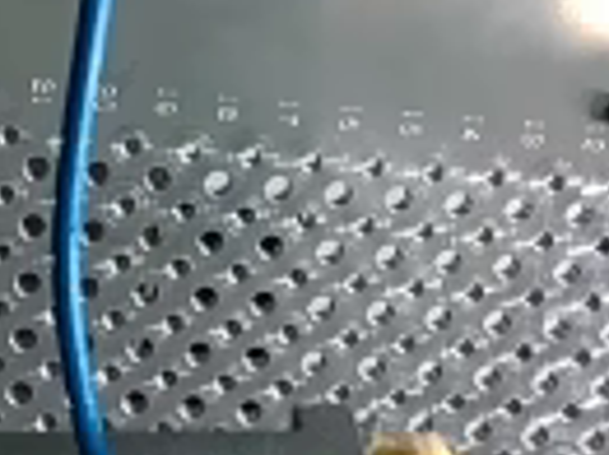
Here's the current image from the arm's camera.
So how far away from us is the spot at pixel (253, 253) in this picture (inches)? The depth is 18 in.
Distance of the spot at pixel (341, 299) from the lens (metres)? It's 0.48 m away.
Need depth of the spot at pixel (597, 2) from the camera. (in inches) Roughly 18 in from the viewpoint.
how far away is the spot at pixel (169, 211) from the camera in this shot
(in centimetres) Estimated at 46 cm.
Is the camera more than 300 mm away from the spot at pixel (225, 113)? Yes.
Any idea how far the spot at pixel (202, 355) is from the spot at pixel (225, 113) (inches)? Close to 3 in.
